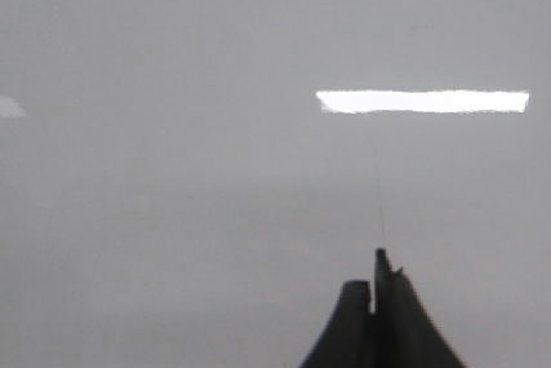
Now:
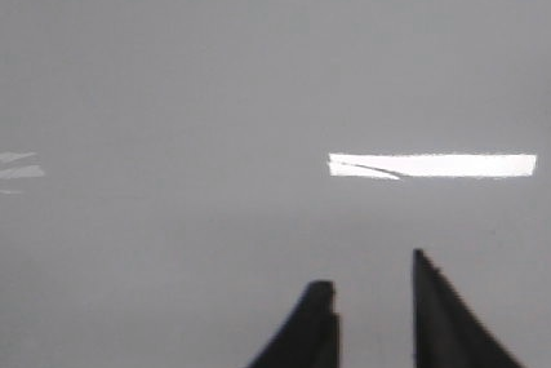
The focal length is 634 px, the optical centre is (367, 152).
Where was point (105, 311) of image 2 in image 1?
[17, 65]
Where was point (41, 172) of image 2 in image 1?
out of view
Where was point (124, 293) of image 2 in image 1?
[40, 42]
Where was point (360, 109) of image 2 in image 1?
out of view
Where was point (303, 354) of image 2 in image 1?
on the gripper
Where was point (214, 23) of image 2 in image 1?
out of view
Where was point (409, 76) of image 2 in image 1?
out of view
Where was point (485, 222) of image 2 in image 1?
out of view
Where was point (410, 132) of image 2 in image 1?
out of view
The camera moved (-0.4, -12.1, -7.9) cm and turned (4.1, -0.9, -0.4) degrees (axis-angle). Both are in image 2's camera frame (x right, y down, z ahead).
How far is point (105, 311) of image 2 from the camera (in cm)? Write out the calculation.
Same point in image 1: (17, 65)
Lens distortion: small
Corrected for the turn = (17, 65) rotated by (-4.1, 0.9, 0.4) degrees = (33, 109)
Parallax in y = 109 - 311 = -202 px
Pixels from centre = 109 - 152 = -43 px
Depth = (focal length * move down - pixels from centre * move ahead) / parallax = (634 * (-12.1) - (-43) * (-7.9)) / (-202) = (-7671.4 - 339.7) / (-202) = -8011.1 / (-202) = 39.7 cm
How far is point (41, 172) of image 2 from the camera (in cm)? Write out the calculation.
Same point in image 1: out of view, so can't triangulate
Depth by eye ≈ 40.9 cm
